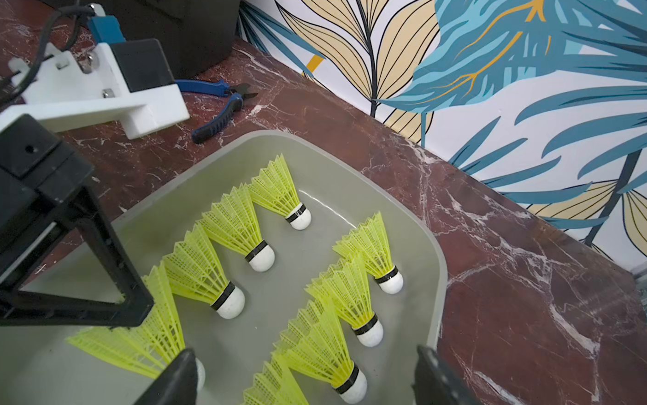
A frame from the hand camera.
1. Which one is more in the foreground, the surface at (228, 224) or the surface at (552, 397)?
The surface at (228, 224).
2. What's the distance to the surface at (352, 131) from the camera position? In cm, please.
Around 53.2 centimeters.
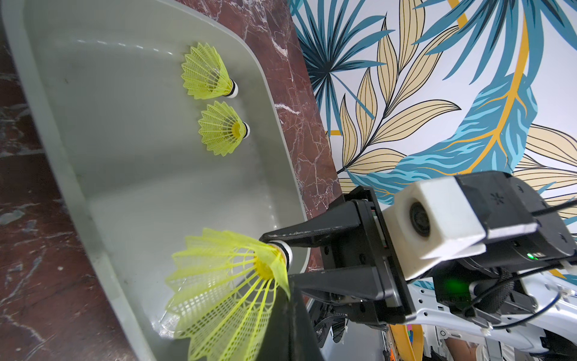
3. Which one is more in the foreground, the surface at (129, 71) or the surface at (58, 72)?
The surface at (58, 72).
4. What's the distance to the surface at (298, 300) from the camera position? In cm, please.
Around 8.2 centimeters.
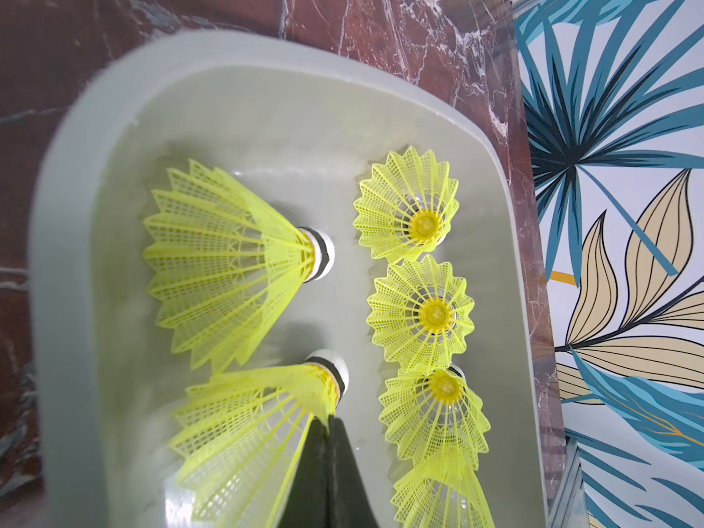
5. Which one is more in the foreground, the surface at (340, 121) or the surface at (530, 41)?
The surface at (340, 121).
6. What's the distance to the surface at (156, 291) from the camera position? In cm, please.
Around 10.7 centimeters.
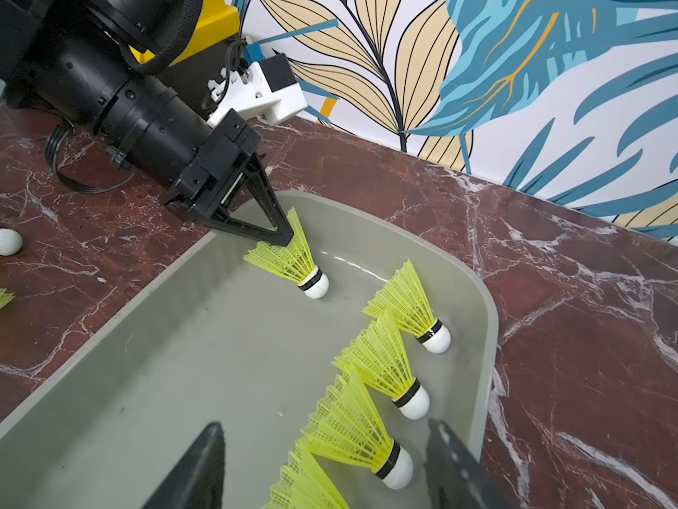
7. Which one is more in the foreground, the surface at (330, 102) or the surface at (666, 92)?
The surface at (666, 92).
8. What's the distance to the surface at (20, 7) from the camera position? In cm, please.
Around 16.9 centimeters.
